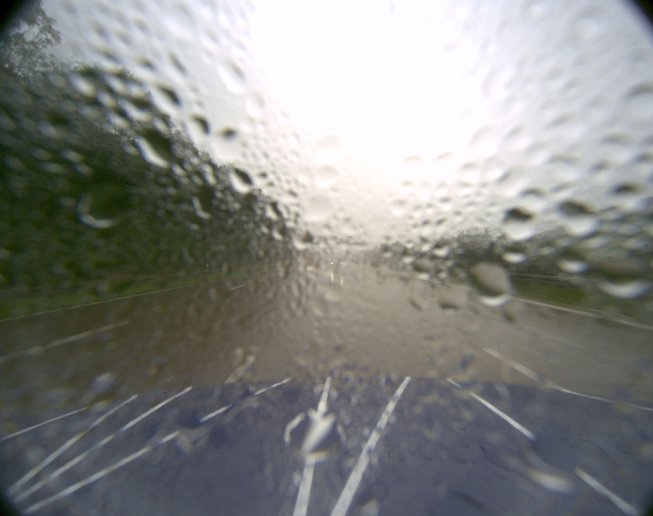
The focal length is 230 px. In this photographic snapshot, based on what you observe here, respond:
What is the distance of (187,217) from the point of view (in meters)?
35.5

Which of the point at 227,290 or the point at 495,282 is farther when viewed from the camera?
the point at 227,290

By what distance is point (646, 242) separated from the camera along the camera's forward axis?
77.0 ft

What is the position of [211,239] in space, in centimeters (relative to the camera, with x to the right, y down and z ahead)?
(-1729, -280, 3540)

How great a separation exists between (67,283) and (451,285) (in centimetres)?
2192

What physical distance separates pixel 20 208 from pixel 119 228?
230 inches

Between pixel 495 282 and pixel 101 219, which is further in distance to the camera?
pixel 101 219

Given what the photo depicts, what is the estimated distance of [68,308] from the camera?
8732 millimetres

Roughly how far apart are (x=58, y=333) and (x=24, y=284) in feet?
32.0

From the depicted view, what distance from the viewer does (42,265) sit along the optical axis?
11.9 metres

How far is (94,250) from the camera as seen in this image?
1535 centimetres

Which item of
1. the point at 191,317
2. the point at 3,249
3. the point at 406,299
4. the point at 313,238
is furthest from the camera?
the point at 313,238

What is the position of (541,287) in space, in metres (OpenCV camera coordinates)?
(7.73, 1.07, 8.23)

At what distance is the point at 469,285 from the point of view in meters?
12.3

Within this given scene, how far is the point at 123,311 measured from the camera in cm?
829

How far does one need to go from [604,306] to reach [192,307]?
1303 cm

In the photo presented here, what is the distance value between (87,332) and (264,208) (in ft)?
210

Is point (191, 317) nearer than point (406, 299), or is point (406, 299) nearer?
point (191, 317)

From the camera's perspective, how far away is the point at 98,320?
6980 mm

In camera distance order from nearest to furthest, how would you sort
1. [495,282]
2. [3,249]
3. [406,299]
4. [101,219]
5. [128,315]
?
1. [128,315]
2. [406,299]
3. [495,282]
4. [3,249]
5. [101,219]

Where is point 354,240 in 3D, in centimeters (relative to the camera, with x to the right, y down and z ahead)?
(805, -487, 6581)

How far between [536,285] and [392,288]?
586 cm

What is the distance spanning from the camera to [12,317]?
7.21m
